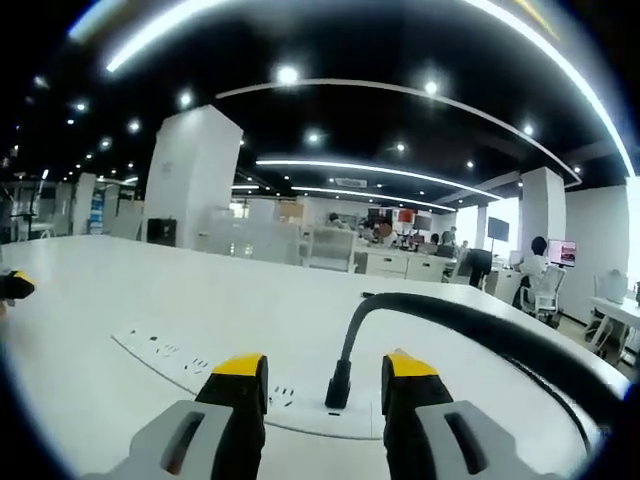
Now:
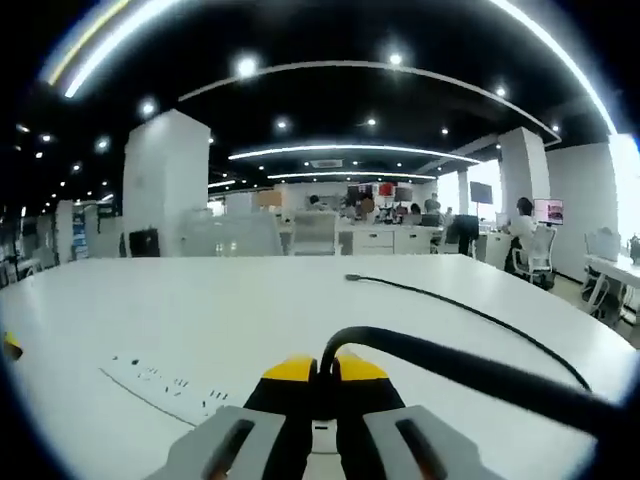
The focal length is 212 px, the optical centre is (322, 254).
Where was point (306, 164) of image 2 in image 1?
[331, 180]
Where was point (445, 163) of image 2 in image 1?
[467, 196]
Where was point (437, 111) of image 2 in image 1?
[464, 144]
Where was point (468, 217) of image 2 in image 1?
[482, 252]
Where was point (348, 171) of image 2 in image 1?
[371, 193]
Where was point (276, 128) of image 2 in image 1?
[307, 140]
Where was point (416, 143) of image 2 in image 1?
[440, 173]
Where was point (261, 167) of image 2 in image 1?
[286, 177]
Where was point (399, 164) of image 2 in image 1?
[421, 192]
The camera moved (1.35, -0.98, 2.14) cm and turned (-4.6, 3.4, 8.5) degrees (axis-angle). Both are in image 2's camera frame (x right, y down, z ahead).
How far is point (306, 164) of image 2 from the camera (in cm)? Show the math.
Match in image 1: (331, 180)
Lens distortion: small
Corrected for the turn = (331, 180) rotated by (4.6, -3.4, -8.5) degrees = (306, 161)
Shift in y = 161 - 164 = -3 px, too small to triangulate
Estimated depth ≈ 515.2 cm
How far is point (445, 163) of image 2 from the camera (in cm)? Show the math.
Match in image 1: (467, 196)
Lens distortion: too large to triangulate
Estimated depth ≈ 503.5 cm
